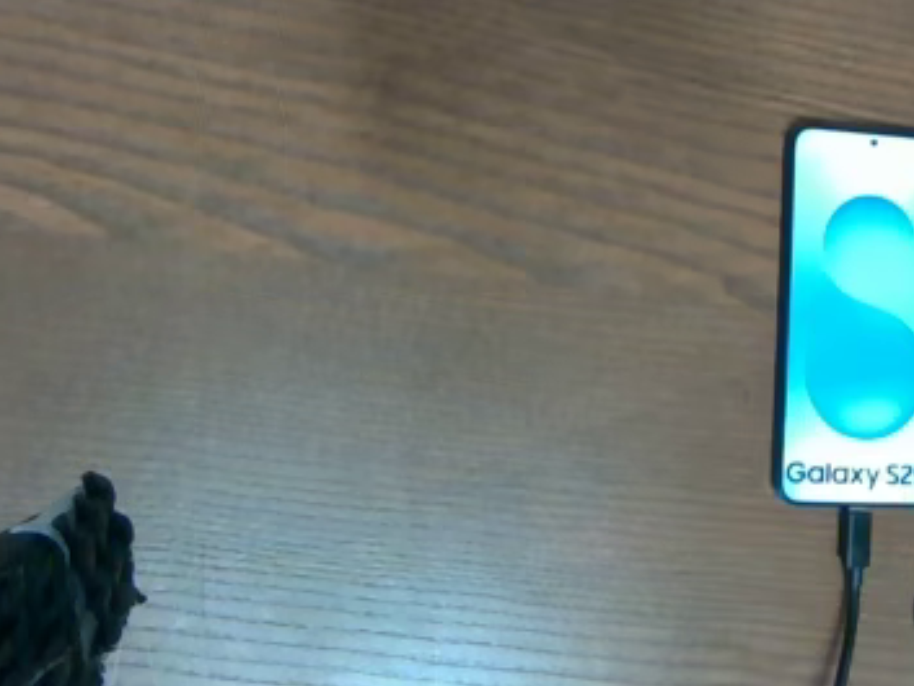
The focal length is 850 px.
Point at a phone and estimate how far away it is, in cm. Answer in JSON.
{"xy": [863, 368], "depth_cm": 35.1}
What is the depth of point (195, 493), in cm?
30.8
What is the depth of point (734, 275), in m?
0.350
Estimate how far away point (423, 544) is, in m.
0.321
